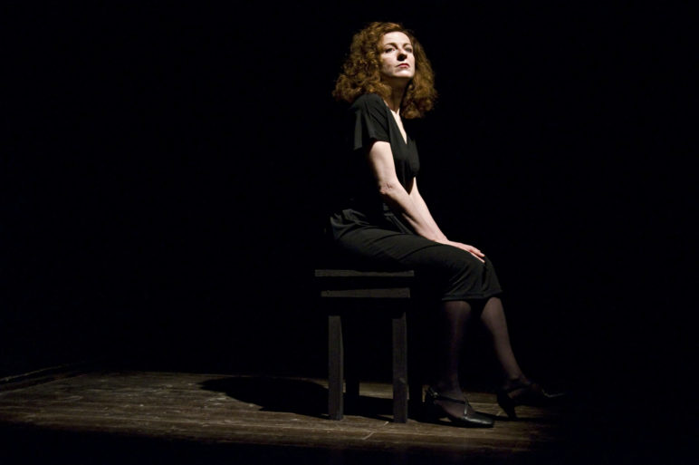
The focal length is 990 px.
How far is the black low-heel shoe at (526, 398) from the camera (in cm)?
333.5
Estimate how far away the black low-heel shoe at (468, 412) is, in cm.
326.5
